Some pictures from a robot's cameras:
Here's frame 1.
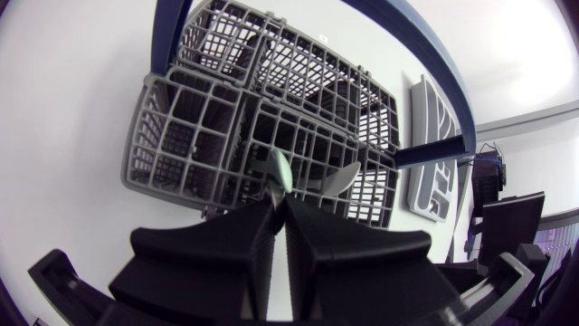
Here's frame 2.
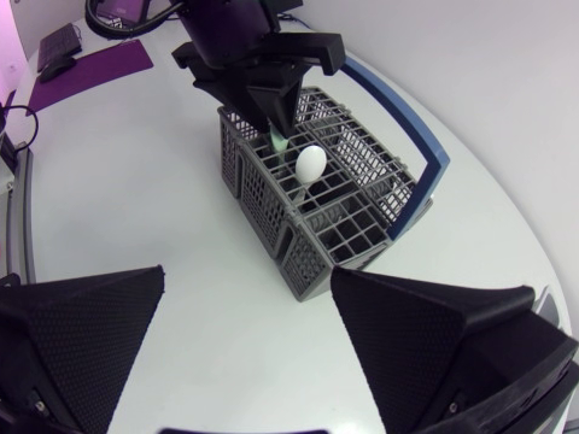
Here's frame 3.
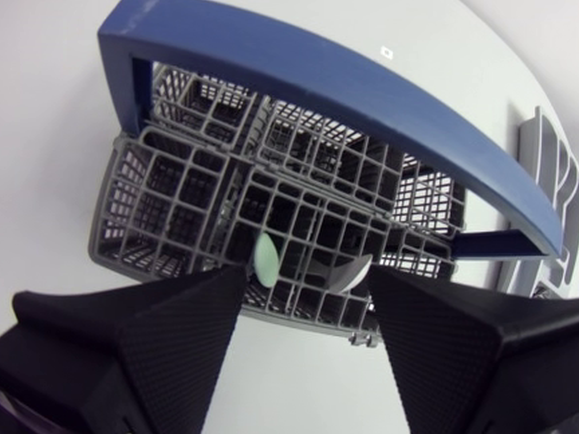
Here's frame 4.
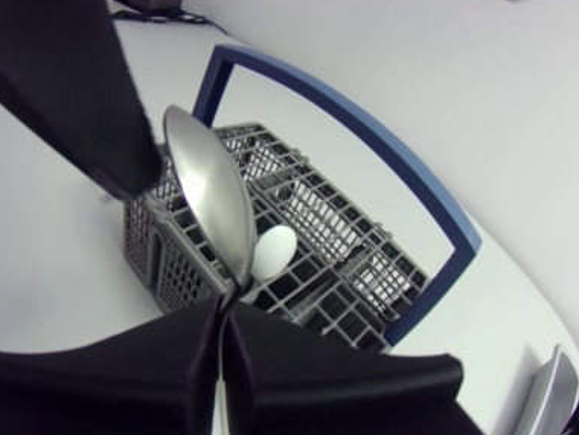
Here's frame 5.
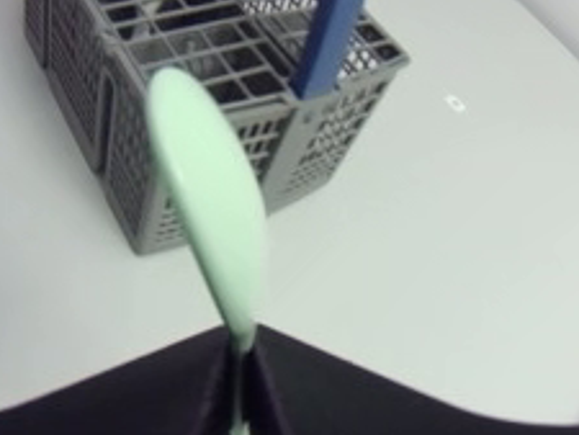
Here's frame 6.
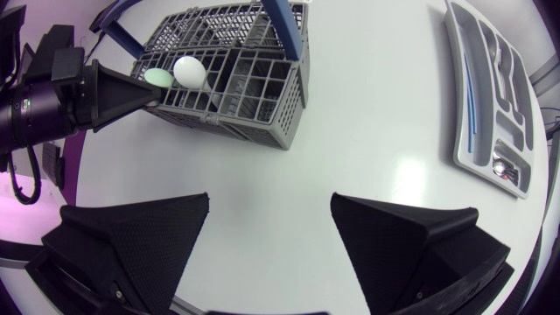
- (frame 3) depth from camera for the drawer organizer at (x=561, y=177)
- 420 millimeters.
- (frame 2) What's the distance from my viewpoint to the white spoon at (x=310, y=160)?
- 232 millimeters.
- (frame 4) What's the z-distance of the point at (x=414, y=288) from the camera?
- 253 millimeters.
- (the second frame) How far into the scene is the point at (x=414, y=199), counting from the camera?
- 195 millimeters.
